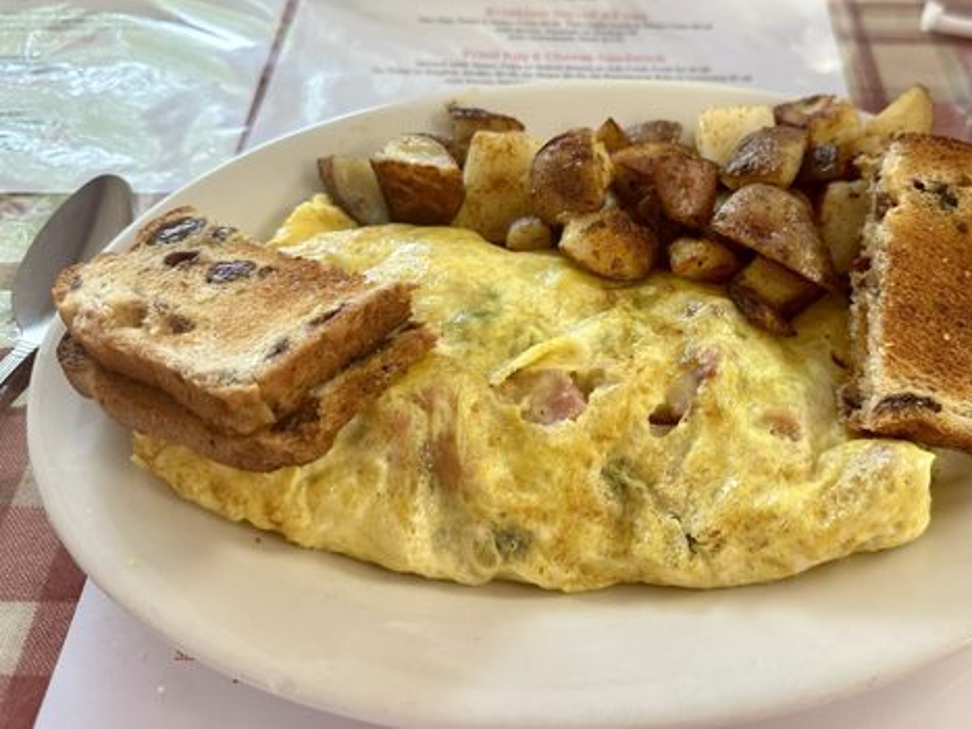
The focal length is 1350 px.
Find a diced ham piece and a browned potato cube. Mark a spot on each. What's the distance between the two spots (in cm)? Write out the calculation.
Diced ham piece: at (546, 394), depth ≈ 36.7 cm
Browned potato cube: at (775, 230), depth ≈ 40.0 cm
Gap in the image plane ≈ 8.1 cm
Depth gap = 40.0 - 36.7 = 3.3 cm
Straight-line distance = sqrt(gap in the image plane^2 + depth gap^2) = sqrt(8.1^2 + 3.3^2) = 8.7 cm
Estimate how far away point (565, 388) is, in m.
0.367
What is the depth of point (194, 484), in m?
0.355
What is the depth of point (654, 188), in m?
0.422
